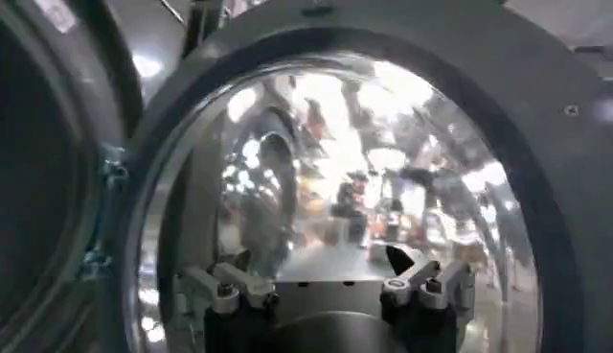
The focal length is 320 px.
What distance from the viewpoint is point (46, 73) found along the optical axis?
1.134 feet

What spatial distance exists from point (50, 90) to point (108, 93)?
61 mm

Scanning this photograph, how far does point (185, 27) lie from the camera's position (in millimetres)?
513

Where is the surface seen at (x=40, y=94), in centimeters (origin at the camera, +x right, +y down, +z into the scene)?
(-29.5, -9.5, 34.7)

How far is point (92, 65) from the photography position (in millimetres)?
379

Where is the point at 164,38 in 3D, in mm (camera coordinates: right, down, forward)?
(-214, -212, 470)

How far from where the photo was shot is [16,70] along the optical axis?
0.328 meters

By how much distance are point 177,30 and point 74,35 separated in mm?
167

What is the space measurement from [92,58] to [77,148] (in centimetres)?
10.9

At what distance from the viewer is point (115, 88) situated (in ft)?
1.337

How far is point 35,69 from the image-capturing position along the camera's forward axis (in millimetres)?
339

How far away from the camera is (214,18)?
0.579 metres

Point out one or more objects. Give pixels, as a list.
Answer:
- door [536, 125]

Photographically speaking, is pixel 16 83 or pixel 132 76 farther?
pixel 132 76

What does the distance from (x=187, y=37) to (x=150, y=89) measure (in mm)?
128

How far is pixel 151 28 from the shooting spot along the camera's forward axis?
0.443 metres
